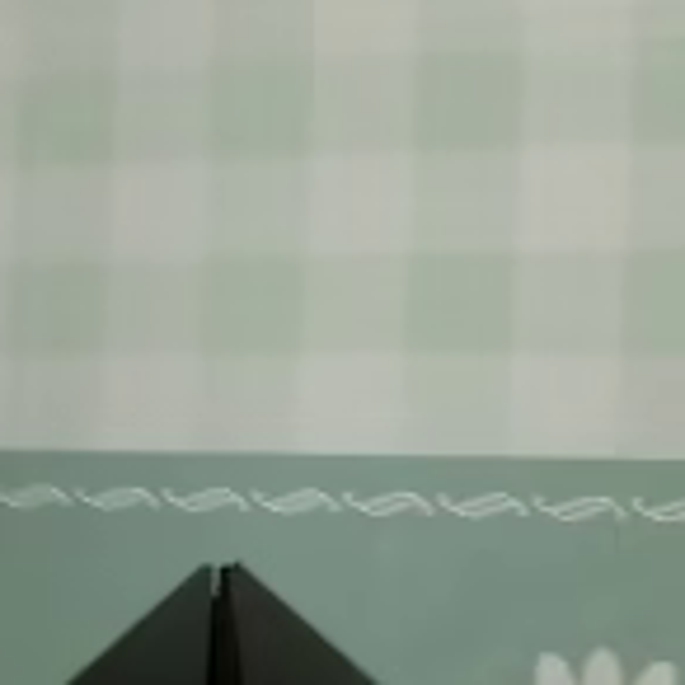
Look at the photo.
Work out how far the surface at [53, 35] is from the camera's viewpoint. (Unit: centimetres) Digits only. 44.3
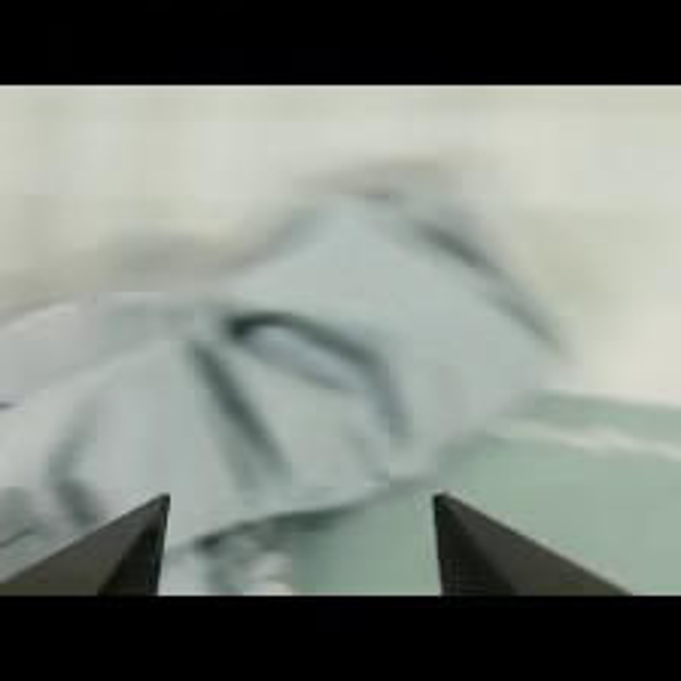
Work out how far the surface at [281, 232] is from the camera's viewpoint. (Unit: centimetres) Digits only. 35.3
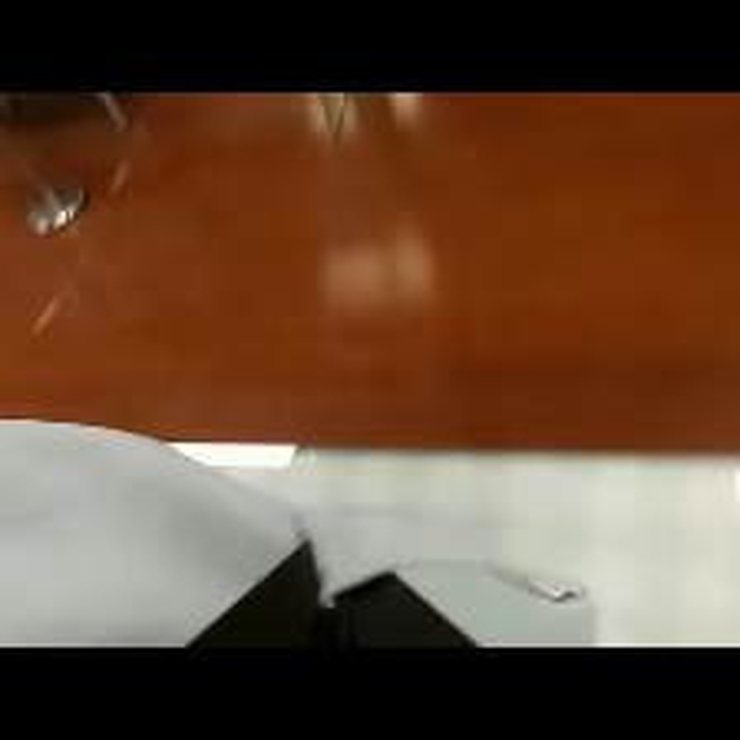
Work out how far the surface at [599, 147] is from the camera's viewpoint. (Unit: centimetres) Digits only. 96.4
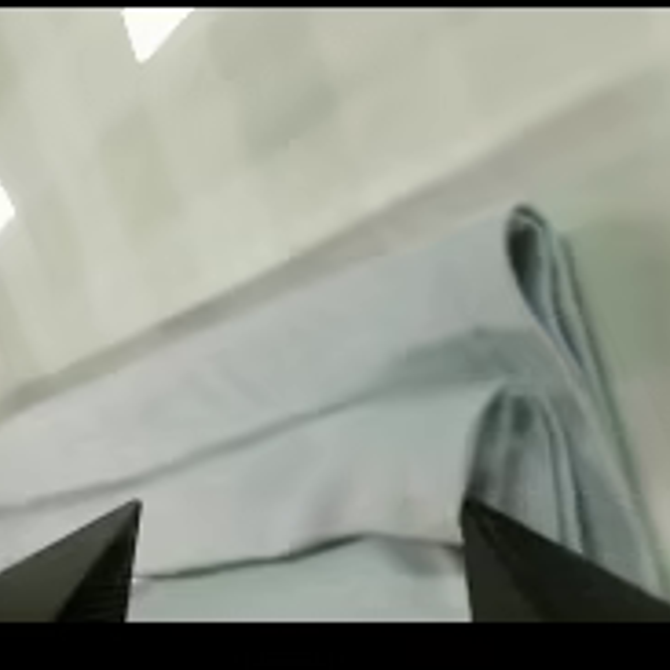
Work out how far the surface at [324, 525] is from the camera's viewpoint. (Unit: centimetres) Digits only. 25.7
